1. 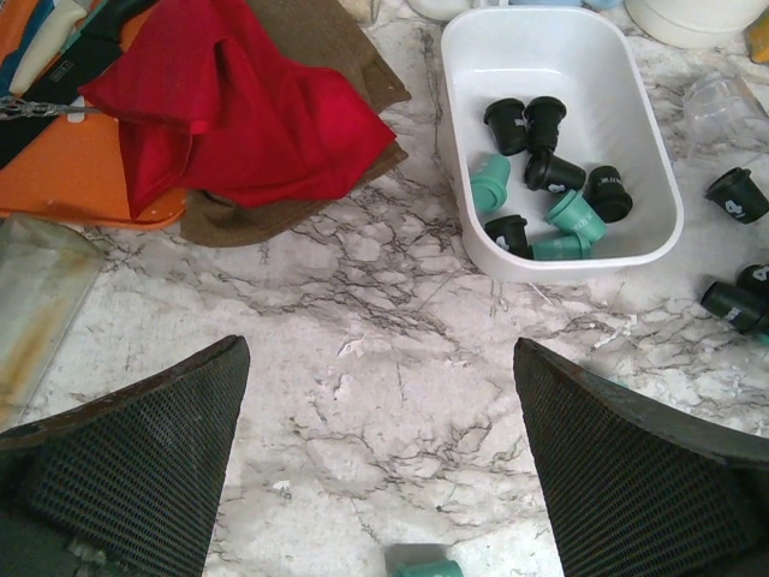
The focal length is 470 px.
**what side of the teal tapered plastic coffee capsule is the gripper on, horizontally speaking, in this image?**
left

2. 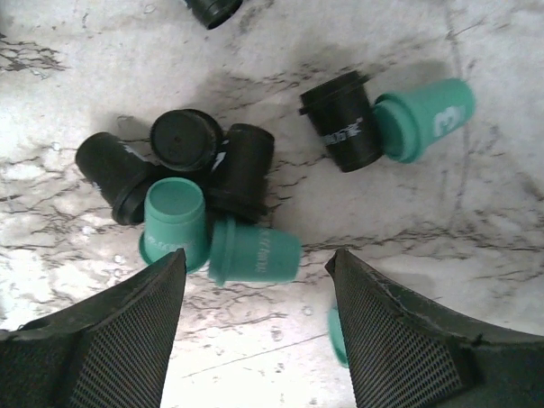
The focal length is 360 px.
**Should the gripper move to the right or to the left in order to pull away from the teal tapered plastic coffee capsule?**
right

